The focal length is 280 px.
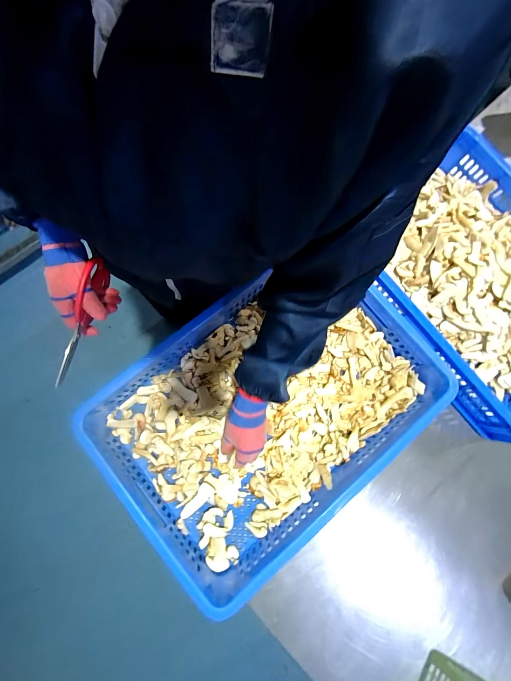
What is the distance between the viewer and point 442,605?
0.542m

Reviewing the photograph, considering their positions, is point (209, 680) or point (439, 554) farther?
point (209, 680)

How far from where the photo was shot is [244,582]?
0.441 meters

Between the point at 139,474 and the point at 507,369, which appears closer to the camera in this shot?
the point at 139,474

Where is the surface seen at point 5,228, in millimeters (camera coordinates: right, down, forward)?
(-1263, -556, 1362)

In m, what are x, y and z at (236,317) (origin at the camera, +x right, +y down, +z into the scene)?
(-0.043, -0.046, 0.605)

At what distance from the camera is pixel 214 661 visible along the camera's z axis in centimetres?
141.0

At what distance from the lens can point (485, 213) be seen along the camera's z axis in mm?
685

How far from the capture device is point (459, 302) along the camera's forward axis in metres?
0.591

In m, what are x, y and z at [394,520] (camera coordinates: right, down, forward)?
(0.287, 0.381, 0.578)

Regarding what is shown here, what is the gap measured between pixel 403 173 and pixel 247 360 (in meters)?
0.284

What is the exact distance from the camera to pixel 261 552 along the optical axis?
0.481 meters

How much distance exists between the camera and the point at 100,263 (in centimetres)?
40.3

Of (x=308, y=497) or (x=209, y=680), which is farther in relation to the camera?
(x=209, y=680)

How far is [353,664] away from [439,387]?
551 millimetres

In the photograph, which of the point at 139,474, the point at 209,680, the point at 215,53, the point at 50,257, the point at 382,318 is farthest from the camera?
the point at 209,680

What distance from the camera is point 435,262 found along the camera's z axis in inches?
23.55

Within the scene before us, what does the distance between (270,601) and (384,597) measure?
0.231 meters

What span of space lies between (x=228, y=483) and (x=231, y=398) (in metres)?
0.163

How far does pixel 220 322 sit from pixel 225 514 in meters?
0.384

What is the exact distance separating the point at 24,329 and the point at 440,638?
2062mm

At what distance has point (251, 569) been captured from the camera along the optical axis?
0.454 metres

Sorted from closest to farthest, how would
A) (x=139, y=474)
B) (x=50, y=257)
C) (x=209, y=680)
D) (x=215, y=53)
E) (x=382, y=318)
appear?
(x=215, y=53) → (x=50, y=257) → (x=139, y=474) → (x=382, y=318) → (x=209, y=680)
